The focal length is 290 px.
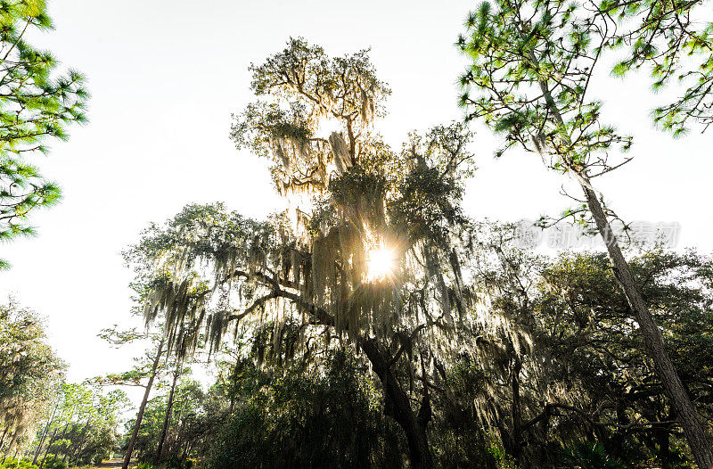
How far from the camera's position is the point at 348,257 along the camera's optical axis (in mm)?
6715

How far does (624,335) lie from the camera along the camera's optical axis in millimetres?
8727

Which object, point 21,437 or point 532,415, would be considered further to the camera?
point 21,437

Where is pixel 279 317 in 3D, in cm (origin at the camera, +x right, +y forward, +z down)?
(-207, 787, 224)

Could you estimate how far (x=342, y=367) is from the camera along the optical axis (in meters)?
7.84

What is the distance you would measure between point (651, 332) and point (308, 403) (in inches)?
256

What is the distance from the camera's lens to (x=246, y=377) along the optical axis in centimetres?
804

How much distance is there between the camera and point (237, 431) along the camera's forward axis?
7.11 meters

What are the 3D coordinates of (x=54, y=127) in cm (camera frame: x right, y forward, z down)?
(-356, 346, -127)

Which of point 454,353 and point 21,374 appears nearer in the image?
point 454,353

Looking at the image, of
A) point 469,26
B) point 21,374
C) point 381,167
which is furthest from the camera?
point 21,374

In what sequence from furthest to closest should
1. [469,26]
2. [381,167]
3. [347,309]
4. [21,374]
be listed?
[21,374], [381,167], [347,309], [469,26]

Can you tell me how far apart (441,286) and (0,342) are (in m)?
19.5

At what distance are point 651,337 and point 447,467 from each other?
22.8 feet

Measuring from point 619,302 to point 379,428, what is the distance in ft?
24.1

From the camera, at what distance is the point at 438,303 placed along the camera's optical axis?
328 inches

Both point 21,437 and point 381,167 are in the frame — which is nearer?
point 381,167

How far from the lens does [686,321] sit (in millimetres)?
8641

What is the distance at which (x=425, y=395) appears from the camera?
8141 mm

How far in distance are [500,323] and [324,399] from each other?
504cm

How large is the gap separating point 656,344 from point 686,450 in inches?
614

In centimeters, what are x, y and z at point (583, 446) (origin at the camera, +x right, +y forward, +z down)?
(434, 560, 405)

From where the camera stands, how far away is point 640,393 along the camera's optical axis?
8570 millimetres
